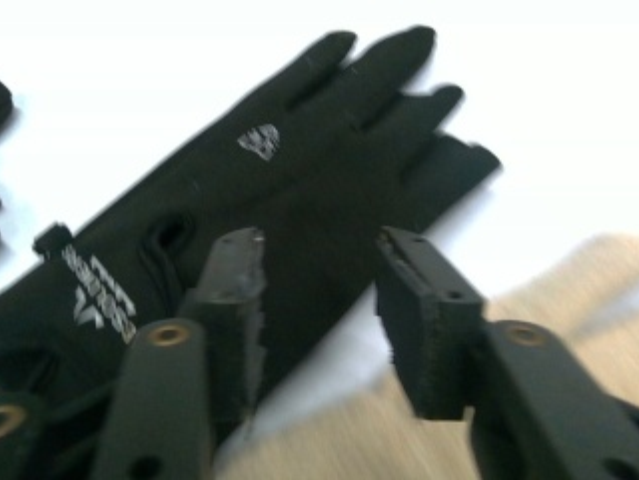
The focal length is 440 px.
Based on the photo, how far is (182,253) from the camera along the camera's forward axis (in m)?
0.140

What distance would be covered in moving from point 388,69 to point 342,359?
0.135m

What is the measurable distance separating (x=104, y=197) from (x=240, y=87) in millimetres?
79

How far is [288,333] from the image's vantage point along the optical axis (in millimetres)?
125

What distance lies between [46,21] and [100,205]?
13.0 cm

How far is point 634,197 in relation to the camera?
0.590ft

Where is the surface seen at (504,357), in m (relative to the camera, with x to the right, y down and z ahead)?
(0.027, 0.017, 0.066)

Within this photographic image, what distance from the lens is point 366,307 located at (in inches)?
5.59

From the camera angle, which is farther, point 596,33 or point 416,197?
point 596,33

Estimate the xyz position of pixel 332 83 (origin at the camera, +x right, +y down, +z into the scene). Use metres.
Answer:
(0.006, -0.070, 0.196)

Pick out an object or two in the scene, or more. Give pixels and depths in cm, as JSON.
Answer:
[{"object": "black glove", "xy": [260, 191], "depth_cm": 16.2}]

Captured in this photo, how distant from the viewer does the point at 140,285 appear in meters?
0.123

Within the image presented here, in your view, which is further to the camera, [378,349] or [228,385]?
[378,349]

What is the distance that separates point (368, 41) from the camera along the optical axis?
21.7 cm

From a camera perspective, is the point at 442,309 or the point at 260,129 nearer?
the point at 442,309

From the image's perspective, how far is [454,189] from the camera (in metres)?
0.172

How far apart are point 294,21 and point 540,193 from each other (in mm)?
145

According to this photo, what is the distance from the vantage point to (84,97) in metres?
0.192
